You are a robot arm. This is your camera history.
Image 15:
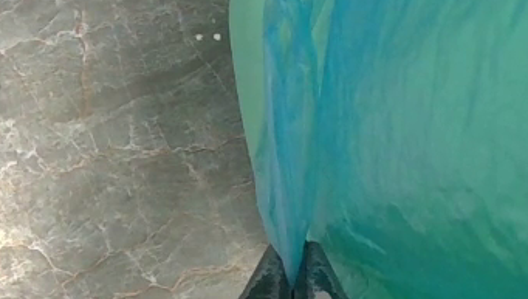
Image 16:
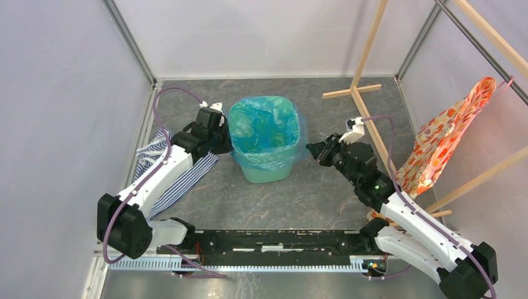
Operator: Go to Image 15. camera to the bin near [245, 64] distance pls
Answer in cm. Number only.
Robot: 27.7
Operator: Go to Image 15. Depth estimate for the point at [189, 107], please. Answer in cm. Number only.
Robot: 27.6
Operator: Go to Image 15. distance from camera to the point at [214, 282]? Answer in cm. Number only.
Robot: 29.1
